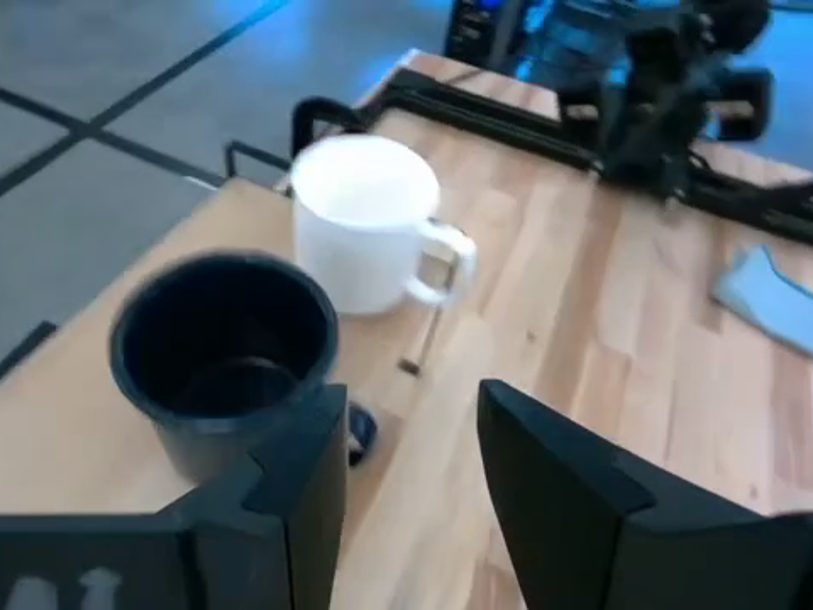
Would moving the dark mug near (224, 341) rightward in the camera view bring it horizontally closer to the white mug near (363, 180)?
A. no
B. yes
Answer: B. yes
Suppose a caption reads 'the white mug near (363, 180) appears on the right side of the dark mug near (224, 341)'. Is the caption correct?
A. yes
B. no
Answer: A. yes
